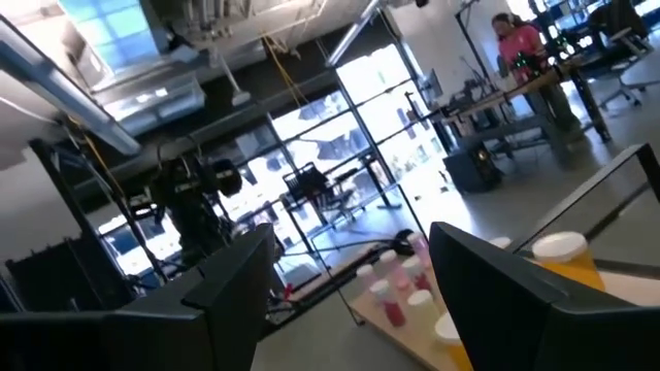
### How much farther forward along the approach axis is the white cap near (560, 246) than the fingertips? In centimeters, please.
18.2 centimeters

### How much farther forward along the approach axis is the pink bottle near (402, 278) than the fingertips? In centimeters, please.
25.9 centimeters

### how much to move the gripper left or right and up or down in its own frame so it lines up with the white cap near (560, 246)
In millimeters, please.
right: 212 millimeters, then down: 112 millimeters

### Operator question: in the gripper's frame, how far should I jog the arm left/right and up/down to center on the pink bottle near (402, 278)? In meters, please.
right: 0.084 meters, then down: 0.203 meters

